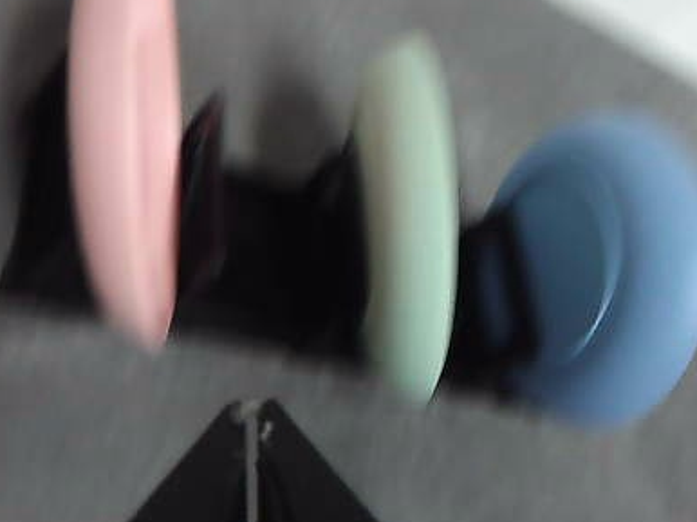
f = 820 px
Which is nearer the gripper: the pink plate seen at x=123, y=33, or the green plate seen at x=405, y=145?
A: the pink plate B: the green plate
A: the pink plate
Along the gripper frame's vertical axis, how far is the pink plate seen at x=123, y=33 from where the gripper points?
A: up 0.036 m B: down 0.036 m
A: up 0.036 m
